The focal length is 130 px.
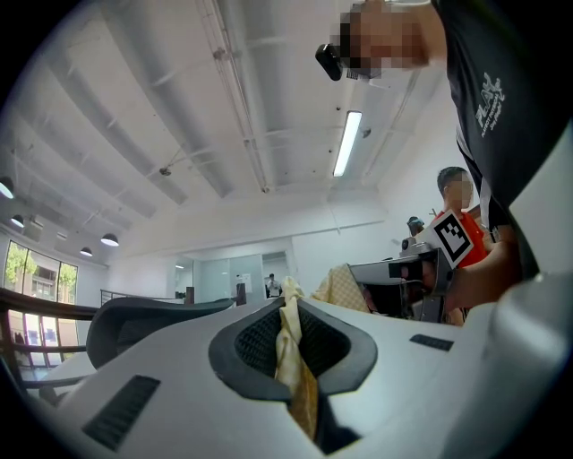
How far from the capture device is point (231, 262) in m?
4.824

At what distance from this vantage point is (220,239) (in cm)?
318.1

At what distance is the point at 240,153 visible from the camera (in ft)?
8.001

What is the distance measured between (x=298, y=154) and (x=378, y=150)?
1736mm

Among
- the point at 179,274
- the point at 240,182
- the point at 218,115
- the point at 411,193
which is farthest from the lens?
the point at 179,274

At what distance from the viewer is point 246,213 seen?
3315 mm

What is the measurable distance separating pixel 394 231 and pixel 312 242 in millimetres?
2125

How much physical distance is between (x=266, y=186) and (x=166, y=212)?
3.497 metres

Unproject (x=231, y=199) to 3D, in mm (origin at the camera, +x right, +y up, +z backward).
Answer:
(-1516, 801, -3466)

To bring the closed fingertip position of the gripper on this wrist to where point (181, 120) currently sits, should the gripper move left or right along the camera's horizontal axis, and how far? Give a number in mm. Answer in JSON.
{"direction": "left", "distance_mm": 1808}

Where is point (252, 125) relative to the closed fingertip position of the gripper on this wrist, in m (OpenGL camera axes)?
(-0.556, 1.700, -1.706)

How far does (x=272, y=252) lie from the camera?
16.090 feet

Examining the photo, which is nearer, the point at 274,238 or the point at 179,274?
the point at 274,238

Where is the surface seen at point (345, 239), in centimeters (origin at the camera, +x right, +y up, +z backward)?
(134.9, -25.4, -299.8)

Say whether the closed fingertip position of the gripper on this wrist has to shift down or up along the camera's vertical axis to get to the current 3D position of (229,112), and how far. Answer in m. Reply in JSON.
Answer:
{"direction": "up", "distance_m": 1.912}

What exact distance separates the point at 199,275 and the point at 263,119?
5531 mm

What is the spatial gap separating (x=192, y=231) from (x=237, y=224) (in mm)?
1395

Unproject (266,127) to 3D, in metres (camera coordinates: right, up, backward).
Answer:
(-0.363, 1.757, -2.007)

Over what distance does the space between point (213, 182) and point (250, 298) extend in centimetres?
394.2

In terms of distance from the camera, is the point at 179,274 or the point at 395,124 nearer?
the point at 395,124

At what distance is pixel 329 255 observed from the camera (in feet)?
9.629

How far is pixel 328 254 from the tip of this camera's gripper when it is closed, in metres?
3.022

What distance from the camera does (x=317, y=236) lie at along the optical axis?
3.068 meters

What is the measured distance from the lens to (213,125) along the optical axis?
180.2cm

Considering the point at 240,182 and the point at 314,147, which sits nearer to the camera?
the point at 314,147

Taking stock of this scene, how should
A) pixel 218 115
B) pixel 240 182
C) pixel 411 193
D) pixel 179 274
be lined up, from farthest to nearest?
pixel 179 274 → pixel 240 182 → pixel 411 193 → pixel 218 115

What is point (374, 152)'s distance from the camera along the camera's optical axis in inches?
95.85
